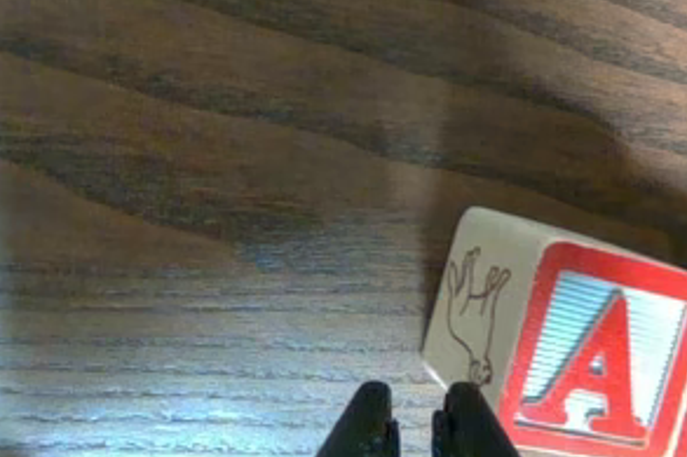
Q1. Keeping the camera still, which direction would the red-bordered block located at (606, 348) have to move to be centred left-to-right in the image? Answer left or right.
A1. left

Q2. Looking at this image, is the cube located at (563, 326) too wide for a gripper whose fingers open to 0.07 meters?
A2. nope

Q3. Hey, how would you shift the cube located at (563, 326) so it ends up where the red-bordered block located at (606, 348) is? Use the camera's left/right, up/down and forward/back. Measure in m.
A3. right by 0.006 meters, then down by 0.003 meters, then forward by 0.002 meters

